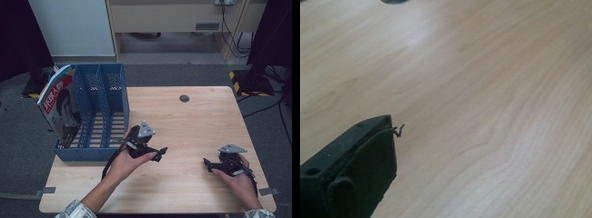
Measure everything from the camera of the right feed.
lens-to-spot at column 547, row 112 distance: 10 inches.
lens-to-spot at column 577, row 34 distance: 12 inches.
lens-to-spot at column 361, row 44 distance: 13 inches.
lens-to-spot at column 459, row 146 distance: 9 inches.
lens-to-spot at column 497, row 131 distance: 9 inches.
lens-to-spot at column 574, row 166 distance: 8 inches.
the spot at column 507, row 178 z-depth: 8 inches.
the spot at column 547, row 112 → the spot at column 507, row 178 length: 3 inches.
